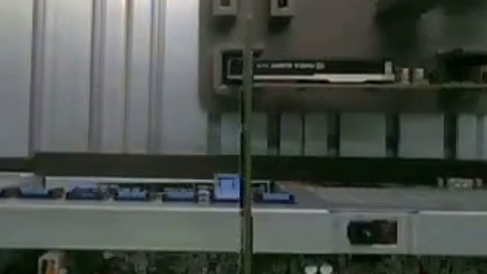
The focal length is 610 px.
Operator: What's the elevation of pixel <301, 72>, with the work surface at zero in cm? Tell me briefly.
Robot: It's 8 centimeters up.
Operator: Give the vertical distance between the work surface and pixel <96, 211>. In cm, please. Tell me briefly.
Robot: It's 17 centimeters up.
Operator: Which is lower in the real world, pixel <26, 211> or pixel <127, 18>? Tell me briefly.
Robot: It's pixel <127, 18>.
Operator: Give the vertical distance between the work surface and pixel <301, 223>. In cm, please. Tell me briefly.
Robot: It's 17 centimeters up.
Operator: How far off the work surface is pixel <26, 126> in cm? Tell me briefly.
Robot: It's 0 centimeters up.
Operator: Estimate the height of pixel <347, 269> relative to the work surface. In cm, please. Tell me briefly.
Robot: Its height is 2 centimeters.
